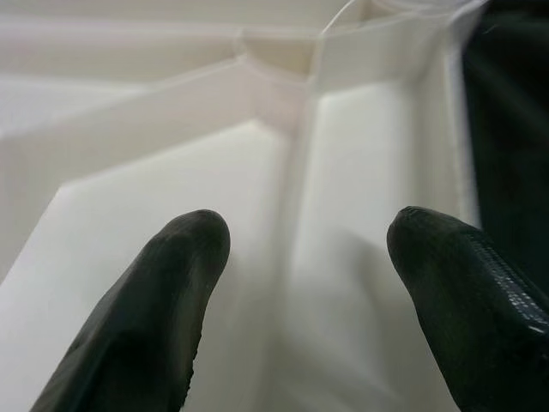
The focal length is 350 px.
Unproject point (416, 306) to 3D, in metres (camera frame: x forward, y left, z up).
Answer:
(0.088, -0.034, -0.026)

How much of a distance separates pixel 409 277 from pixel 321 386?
3.9cm

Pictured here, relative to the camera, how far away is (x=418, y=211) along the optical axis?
9.5 centimetres

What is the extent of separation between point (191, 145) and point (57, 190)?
62 millimetres

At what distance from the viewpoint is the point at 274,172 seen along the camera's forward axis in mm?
150

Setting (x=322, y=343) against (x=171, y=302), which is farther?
(x=322, y=343)

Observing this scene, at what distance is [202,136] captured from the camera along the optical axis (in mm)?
162

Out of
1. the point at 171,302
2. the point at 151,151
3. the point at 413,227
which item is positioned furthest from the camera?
the point at 151,151

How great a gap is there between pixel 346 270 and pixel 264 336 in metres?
0.034

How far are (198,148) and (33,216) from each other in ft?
0.251

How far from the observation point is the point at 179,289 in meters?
0.066

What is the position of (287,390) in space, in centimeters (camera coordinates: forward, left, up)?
(10.0, -0.2, -5.4)

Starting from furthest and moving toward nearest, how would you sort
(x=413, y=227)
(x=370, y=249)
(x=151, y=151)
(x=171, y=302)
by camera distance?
(x=151, y=151)
(x=370, y=249)
(x=413, y=227)
(x=171, y=302)

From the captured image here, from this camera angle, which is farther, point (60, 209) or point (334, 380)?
point (60, 209)

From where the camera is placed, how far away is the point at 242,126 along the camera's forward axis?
0.165 m

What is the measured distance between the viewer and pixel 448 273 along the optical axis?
2.74 inches

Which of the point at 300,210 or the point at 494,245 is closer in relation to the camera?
the point at 494,245

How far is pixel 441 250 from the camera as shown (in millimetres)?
72

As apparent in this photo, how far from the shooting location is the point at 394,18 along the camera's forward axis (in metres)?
0.151

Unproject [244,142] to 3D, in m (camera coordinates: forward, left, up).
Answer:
(0.161, 0.016, 0.028)

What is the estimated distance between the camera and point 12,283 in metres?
0.138

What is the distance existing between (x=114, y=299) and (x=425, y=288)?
6.4cm

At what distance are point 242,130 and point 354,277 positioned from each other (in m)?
0.088
